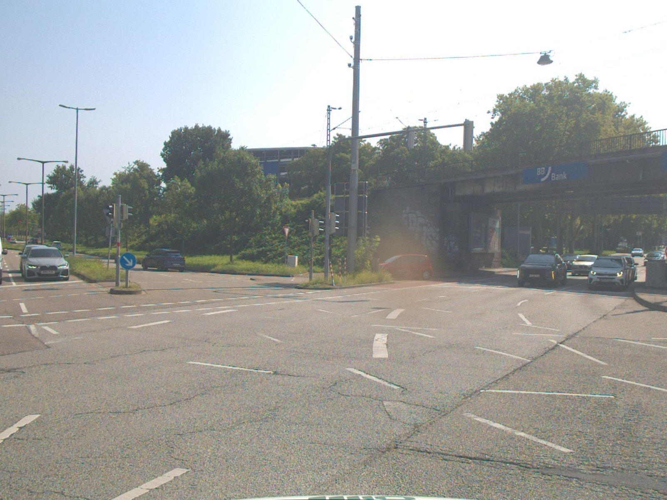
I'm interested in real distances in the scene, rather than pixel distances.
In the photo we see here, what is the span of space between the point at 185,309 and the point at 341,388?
441 inches

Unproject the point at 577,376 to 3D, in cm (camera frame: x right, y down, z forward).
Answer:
(330, 162, 915)

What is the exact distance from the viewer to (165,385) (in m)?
8.26

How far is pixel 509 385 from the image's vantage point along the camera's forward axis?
833cm

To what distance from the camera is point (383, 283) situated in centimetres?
3303

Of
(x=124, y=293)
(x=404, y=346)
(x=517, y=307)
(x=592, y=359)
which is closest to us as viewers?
(x=592, y=359)

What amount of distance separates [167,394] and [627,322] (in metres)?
13.1

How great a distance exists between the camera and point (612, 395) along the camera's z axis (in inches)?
307

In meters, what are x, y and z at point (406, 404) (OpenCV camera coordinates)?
(0.78, 1.59, 7.27)

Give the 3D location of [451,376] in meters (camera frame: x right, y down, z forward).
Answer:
(1.57, 1.62, 9.03)

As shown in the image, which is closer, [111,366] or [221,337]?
[111,366]

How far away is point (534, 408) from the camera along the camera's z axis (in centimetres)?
713

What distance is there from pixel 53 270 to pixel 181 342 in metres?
20.0

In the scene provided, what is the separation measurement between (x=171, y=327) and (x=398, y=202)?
41.2 metres

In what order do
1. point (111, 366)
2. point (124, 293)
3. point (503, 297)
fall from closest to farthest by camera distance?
point (111, 366), point (124, 293), point (503, 297)

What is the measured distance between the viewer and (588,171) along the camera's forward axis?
122 feet

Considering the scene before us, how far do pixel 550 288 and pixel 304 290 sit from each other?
37.6ft

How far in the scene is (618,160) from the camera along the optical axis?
1383 inches

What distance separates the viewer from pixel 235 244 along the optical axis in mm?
60612

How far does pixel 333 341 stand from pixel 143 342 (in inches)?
135

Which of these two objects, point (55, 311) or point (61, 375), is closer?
point (61, 375)

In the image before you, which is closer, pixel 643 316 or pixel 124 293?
pixel 643 316

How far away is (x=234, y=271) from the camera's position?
44.5 m
